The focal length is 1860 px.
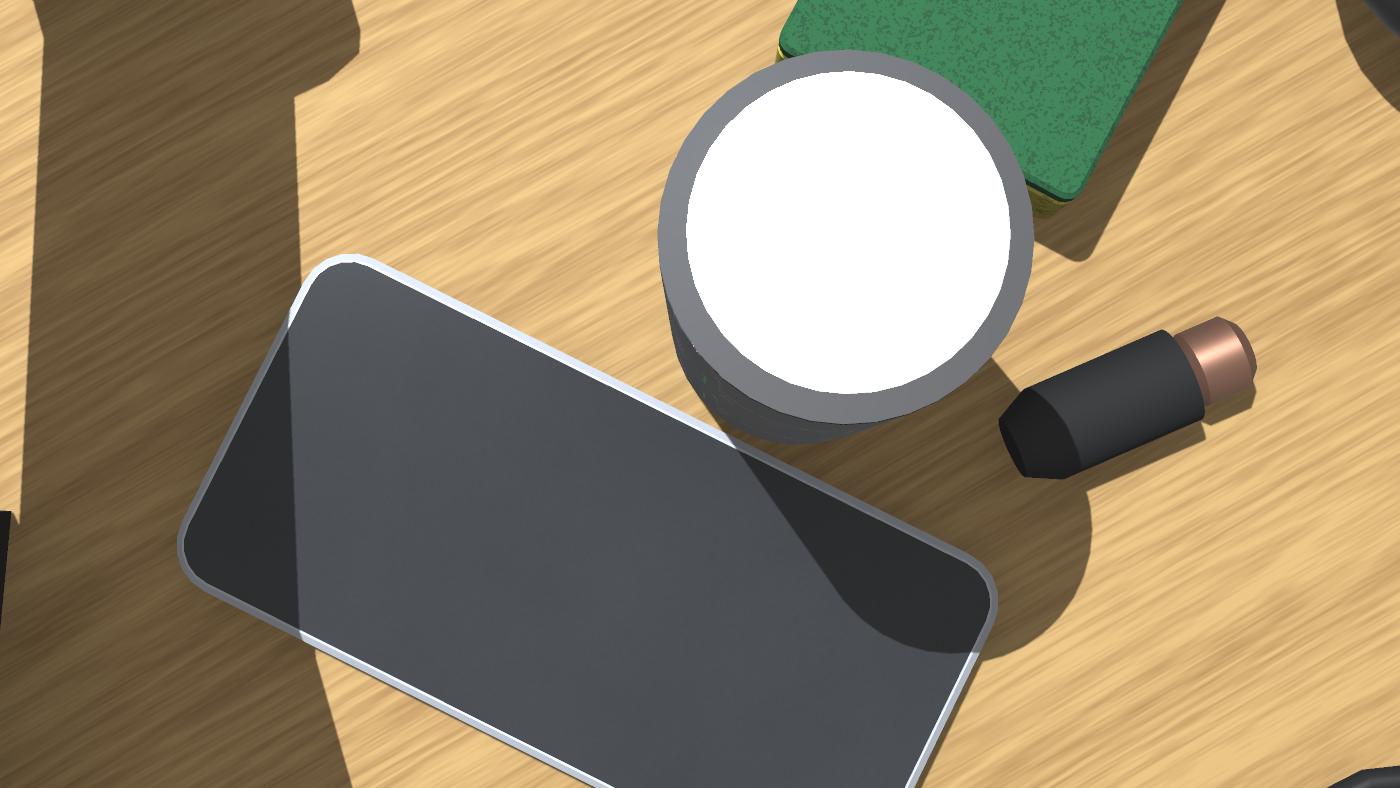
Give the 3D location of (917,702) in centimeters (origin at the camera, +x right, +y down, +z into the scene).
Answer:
(4.4, 6.3, 38.0)

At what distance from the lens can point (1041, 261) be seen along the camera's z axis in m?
0.392

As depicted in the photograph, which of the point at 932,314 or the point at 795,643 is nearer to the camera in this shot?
the point at 932,314

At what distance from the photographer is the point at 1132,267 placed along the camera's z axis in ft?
1.287

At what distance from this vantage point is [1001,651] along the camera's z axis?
388 millimetres

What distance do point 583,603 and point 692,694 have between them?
0.095ft

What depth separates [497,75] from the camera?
0.394 m

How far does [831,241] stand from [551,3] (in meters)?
0.159

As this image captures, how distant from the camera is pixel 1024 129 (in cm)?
36.4

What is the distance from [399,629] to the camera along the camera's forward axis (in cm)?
38.0

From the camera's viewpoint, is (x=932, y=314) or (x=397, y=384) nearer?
(x=932, y=314)

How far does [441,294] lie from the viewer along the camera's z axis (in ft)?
1.263

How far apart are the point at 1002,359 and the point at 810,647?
0.239 feet

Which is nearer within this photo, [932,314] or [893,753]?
[932,314]

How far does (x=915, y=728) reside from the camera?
1.244 feet

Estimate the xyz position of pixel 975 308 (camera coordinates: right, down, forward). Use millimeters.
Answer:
(38, -12, 257)

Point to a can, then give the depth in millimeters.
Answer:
(840,245), 258 millimeters

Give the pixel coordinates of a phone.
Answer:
[574, 556]

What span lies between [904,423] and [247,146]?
150 mm
